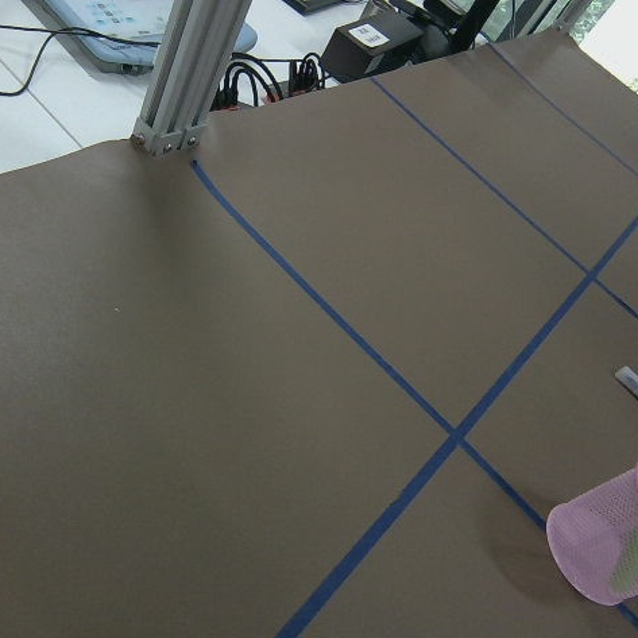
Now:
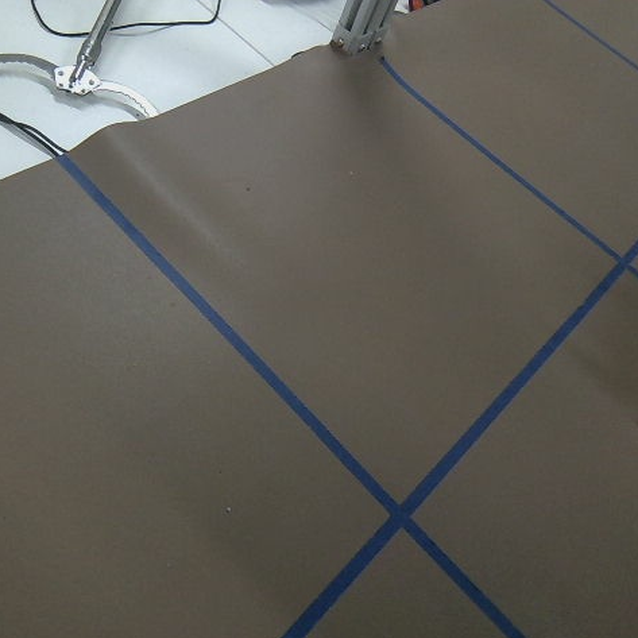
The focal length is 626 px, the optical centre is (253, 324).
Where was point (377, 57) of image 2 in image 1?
[188, 160]
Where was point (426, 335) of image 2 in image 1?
[171, 558]
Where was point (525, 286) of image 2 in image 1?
[326, 475]
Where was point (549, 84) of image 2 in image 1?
[396, 206]
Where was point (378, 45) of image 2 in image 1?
[192, 145]
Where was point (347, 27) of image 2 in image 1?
[148, 122]
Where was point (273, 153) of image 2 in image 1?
[7, 277]
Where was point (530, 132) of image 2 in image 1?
[365, 264]
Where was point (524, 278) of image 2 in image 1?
[326, 463]
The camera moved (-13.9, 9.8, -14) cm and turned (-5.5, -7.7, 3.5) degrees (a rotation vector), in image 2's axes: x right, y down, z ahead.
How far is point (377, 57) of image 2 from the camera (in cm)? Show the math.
Match in image 1: (188, 160)
Lens distortion: small
Without the rotation = (188, 160) rotated by (5.5, 7.7, -3.5) degrees = (260, 97)
Disparity in x = 260 - 377 = -117 px
Pixels from centre = 260 - 253 = 7 px
Depth = (focal length * move right - pixels from centre * move ahead) / disparity = (626 * (-13.9) - 7 * (-14)) / (-117) = (-8701.4 - (-98)) / (-117) = -8603.4 / (-117) = 73.5 cm
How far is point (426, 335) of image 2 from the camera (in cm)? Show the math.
Match in image 1: (171, 558)
Lens distortion: small
Without the rotation = (171, 558) rotated by (5.5, 7.7, -3.5) degrees = (269, 492)
Disparity in x = 269 - 426 = -157 px
Pixels from centre = 269 - 253 = 16 px
Depth = (focal length * move right - pixels from centre * move ahead) / disparity = (626 * (-13.9) - 16 * (-14)) / (-157) = (-8701.4 - (-224)) / (-157) = -8477.4 / (-157) = 54.0 cm
